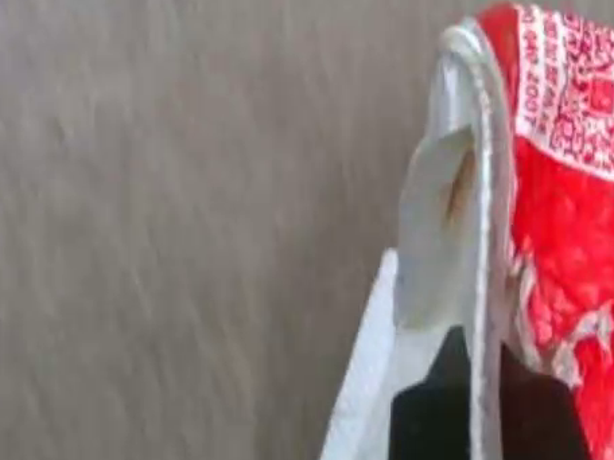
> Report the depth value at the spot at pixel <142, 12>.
190 millimeters
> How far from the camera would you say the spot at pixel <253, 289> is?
156 millimeters
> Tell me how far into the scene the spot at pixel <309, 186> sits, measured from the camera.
169 millimeters
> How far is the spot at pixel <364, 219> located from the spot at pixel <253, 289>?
30 millimeters
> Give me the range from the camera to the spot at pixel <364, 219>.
166 millimeters
